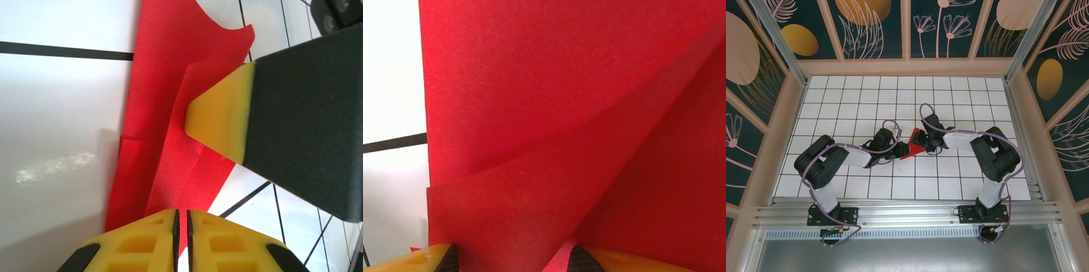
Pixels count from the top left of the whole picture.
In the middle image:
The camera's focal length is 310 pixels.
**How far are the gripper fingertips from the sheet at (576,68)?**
5.7 cm, roughly.

